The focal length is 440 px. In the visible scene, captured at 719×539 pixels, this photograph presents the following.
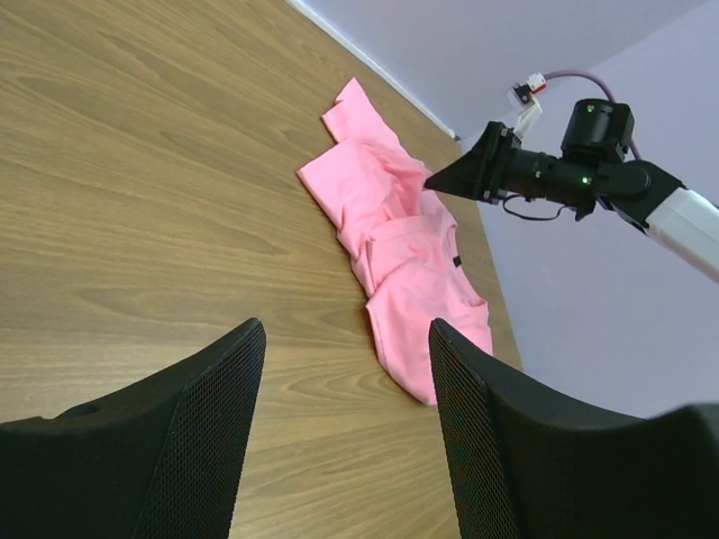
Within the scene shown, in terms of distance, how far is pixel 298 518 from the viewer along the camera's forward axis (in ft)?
1.117

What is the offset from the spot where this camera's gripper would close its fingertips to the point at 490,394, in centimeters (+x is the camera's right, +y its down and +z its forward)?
(3.1, 0.7, -6.4)

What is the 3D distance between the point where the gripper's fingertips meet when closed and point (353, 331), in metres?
0.322

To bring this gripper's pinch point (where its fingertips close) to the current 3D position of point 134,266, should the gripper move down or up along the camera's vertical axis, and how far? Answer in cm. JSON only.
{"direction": "up", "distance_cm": 2.3}

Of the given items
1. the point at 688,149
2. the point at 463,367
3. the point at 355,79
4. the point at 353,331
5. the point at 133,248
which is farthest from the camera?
the point at 688,149

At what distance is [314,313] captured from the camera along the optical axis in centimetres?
43.1

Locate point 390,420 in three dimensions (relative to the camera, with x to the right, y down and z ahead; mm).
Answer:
(29, 154, 469)

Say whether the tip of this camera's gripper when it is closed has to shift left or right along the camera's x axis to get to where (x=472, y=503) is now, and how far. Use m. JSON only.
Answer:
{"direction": "right", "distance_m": 0.030}

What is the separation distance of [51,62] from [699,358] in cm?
88.4

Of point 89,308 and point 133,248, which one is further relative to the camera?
point 133,248

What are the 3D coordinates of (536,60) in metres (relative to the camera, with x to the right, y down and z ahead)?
(0.333, -0.414, 0.835)

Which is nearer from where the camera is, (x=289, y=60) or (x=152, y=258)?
(x=152, y=258)

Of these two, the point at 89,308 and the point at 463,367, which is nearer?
the point at 463,367

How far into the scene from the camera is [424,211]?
69.5 centimetres

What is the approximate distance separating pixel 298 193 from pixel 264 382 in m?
0.210

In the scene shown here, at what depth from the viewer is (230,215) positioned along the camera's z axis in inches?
15.29

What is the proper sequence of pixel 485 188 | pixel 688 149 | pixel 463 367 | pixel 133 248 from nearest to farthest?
1. pixel 463 367
2. pixel 133 248
3. pixel 485 188
4. pixel 688 149

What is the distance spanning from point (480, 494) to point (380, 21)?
764 millimetres

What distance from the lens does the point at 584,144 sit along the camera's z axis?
0.512 meters

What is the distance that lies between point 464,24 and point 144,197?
2.094ft

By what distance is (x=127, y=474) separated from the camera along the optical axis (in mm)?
66

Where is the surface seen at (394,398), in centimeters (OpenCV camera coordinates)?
(3.5, 13.5, 48.7)

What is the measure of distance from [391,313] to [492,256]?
51.1 centimetres

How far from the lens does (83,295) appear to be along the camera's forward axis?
272mm

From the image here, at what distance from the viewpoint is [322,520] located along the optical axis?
1.173 ft

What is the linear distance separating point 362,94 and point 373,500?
554 millimetres

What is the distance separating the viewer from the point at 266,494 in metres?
0.326
